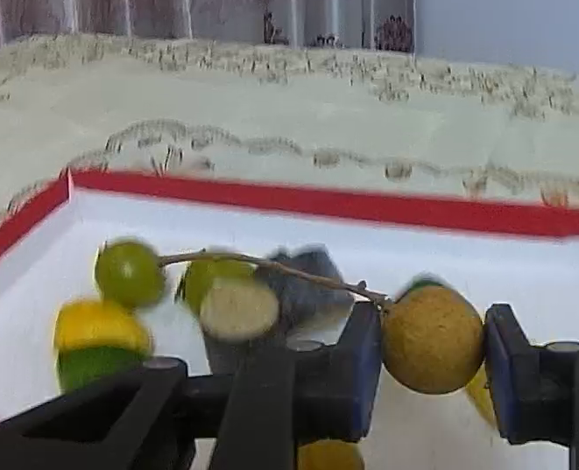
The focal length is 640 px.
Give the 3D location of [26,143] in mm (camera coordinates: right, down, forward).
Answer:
(-223, -69, 515)

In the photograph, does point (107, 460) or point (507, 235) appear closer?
point (107, 460)

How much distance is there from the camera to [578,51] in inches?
44.20

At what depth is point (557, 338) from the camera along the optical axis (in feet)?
0.89

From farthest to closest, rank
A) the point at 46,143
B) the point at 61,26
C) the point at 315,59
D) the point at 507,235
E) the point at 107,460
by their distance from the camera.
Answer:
1. the point at 61,26
2. the point at 315,59
3. the point at 46,143
4. the point at 507,235
5. the point at 107,460

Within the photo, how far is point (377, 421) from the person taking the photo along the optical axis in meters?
0.25

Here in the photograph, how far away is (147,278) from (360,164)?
193 millimetres

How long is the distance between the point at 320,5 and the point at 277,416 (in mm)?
1286

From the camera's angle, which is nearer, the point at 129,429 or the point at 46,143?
the point at 129,429

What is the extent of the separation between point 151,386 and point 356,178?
34.5 centimetres

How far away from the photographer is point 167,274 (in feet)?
1.11

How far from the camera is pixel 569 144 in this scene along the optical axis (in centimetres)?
44.6

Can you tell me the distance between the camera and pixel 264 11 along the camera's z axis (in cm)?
119.7

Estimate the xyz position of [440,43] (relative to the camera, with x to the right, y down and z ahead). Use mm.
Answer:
(319, -414, 1342)

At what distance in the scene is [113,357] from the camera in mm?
252

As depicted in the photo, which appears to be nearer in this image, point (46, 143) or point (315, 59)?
point (46, 143)

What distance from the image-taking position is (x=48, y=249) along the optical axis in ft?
1.21

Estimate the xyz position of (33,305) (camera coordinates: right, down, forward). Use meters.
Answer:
(-0.136, 0.039, 0.325)

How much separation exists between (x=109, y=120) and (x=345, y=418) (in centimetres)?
49.8

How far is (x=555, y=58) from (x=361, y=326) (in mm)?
1217

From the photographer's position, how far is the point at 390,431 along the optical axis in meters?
0.24

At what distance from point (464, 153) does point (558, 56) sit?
2.838 ft

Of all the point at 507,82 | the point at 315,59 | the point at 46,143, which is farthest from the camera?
the point at 315,59
